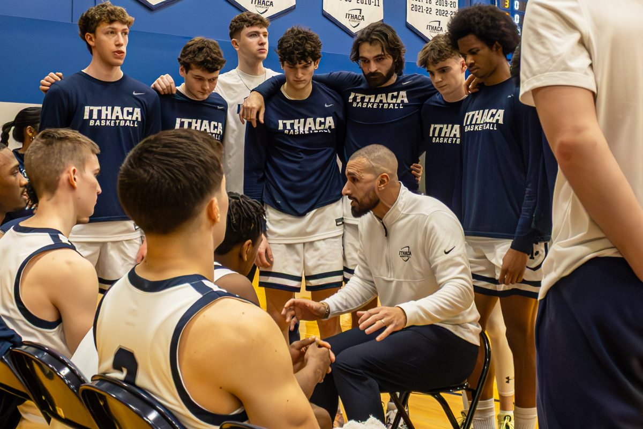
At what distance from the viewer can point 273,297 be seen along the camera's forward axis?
4.09 metres

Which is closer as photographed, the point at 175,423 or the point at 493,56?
the point at 175,423

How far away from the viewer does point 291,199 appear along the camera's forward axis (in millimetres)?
3957

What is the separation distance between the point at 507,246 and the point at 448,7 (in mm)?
6731

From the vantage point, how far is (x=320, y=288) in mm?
4051

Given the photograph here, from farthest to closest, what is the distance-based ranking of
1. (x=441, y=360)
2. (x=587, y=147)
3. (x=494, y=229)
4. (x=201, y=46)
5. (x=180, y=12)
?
(x=180, y=12), (x=201, y=46), (x=494, y=229), (x=441, y=360), (x=587, y=147)

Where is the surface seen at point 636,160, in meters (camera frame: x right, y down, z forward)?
(0.59, -0.10, 1.18)

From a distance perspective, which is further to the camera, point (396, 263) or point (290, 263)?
point (290, 263)

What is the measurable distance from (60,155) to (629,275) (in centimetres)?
210

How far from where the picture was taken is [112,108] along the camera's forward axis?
12.3 feet

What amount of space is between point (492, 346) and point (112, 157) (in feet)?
7.96

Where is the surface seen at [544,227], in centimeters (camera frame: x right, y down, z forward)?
(102, 6, 288)

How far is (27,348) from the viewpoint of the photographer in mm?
1717

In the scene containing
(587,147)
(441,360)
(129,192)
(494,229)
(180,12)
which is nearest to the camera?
(587,147)

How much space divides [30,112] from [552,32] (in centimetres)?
444

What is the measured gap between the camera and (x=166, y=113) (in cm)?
403

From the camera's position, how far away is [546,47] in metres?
1.19

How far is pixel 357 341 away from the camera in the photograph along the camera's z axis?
2.79 meters

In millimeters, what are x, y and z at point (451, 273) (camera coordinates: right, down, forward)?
(555, 251, 2686)

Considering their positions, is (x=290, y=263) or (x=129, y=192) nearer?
(x=129, y=192)

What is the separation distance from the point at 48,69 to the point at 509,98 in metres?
4.11

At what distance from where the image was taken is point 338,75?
4145 mm

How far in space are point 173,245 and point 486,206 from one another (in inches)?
84.0
